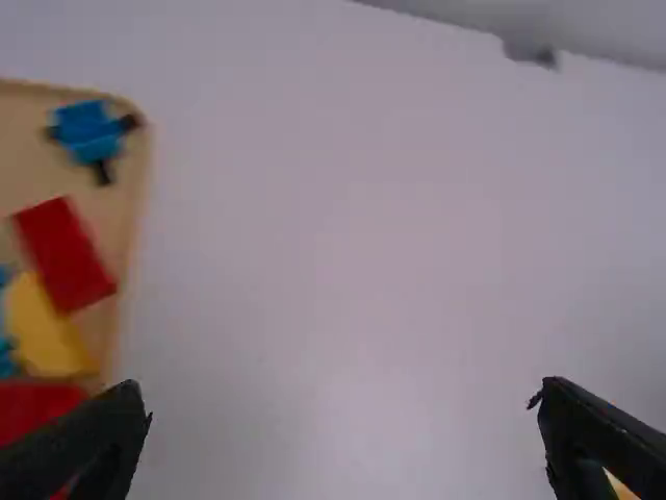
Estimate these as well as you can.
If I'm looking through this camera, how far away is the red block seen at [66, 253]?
Its depth is about 240 mm.
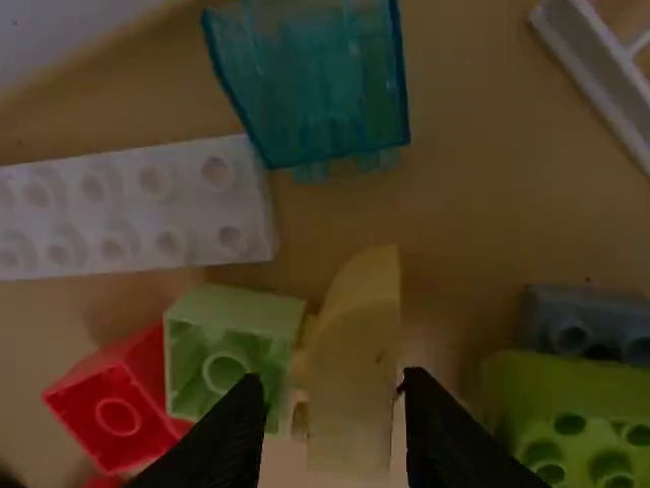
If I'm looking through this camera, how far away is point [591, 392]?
Its depth is about 80 mm.
